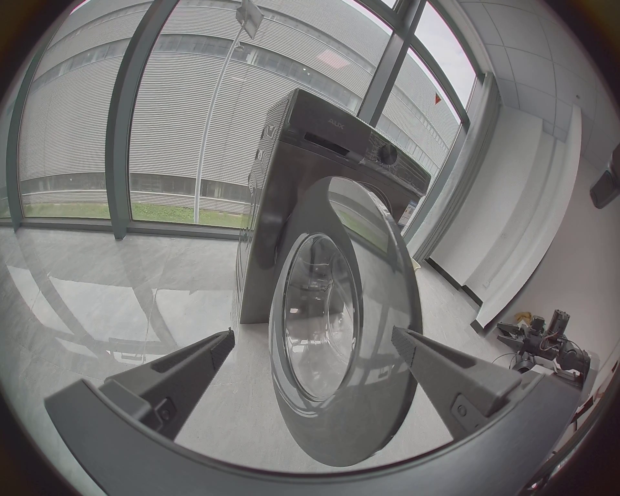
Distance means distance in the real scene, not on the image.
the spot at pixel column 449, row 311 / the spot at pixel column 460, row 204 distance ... 1.41 meters.
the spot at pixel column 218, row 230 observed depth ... 1.10 meters.
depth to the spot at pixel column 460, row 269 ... 1.82 meters.
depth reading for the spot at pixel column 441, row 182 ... 1.62 meters.
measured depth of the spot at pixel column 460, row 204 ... 1.72 meters.
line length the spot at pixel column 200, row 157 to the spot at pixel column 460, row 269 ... 3.03 meters.
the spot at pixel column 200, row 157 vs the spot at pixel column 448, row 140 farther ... The spot at pixel column 448, row 140.
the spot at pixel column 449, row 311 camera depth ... 1.35 meters.
